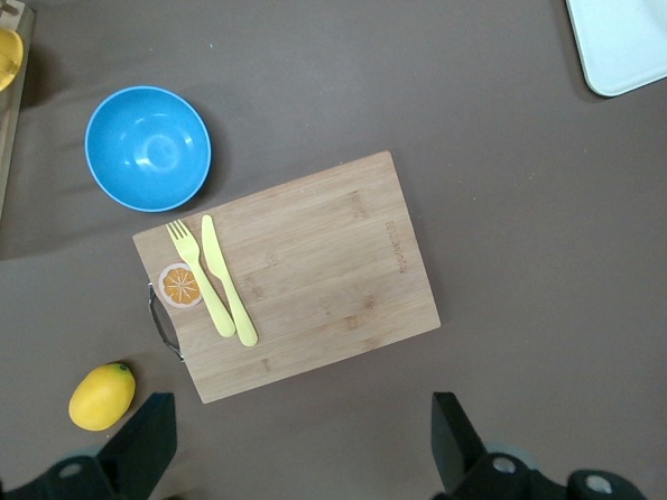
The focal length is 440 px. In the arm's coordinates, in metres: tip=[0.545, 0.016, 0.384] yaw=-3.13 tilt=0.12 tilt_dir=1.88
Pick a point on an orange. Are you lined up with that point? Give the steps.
Orange: at (177, 283)
Spot straight below the gripper: (312, 227)
Error right in the picture ≈ -0.168 m
Error up in the picture ≈ -0.063 m
Picture right, in the arm's axes = (cos(yaw), sin(yaw)) = (cos(-3.13), sin(-3.13)) = (-1.000, -0.012)
Picture up, in the arm's axes = (-sin(yaw), cos(yaw)) = (0.012, -1.000)
Move = error right × picture right + error up × picture up = -0.168 × (-1.000, -0.012) + (-0.063) × (0.012, -1.000) = (0.167, 0.065) m
New position = tip + move = (0.545, 0.016) + (0.167, 0.065) = (0.712, 0.081) m
Length of the move = √(0.167² + 0.065²) = 0.179 m
Lined up (within 0.02 m)? 0.179 ≥ 0.02, so no
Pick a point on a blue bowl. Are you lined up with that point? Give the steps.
Blue bowl: at (147, 146)
Spot straight below the gripper: (312, 227)
Error right in the picture ≈ -0.190 m
Error up in the picture ≈ 0.102 m
Picture right, in the arm's axes = (cos(yaw), sin(yaw)) = (cos(-3.13), sin(-3.13)) = (-1.000, -0.012)
Picture up, in the arm's axes = (-sin(yaw), cos(yaw)) = (0.012, -1.000)
Move = error right × picture right + error up × picture up = -0.190 × (-1.000, -0.012) + 0.102 × (0.012, -1.000) = (0.191, -0.100) m
New position = tip + move = (0.545, 0.016) + (0.191, -0.100) = (0.736, -0.084) m
Length of the move = √(0.191² + (-0.100)²) = 0.216 m
Lined up (within 0.02 m)? 0.216 ≥ 0.02, so no
